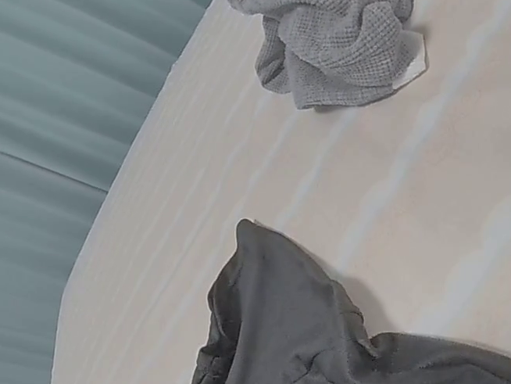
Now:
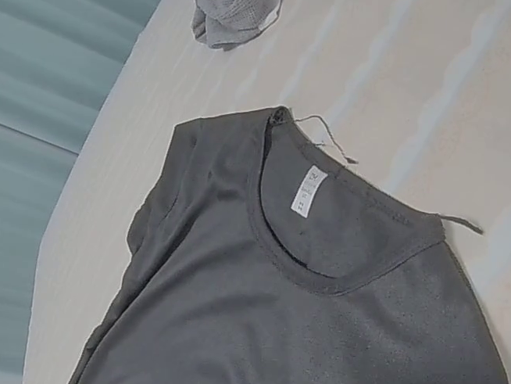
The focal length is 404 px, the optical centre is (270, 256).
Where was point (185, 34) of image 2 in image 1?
[240, 75]
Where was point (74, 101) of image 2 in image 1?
[99, 133]
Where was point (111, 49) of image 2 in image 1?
[139, 80]
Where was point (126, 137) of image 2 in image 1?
[160, 202]
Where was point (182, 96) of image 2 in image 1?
[246, 170]
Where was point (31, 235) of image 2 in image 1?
[52, 278]
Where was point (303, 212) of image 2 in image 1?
out of view
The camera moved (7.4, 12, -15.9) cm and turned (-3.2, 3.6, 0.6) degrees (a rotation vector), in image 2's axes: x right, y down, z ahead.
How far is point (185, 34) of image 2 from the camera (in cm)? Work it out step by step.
In image 1: (240, 75)
Lens distortion: too large to triangulate
Depth ≈ 65.9 cm
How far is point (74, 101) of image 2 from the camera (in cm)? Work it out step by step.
In image 1: (99, 133)
Lens distortion: too large to triangulate
Depth ≈ 149.9 cm
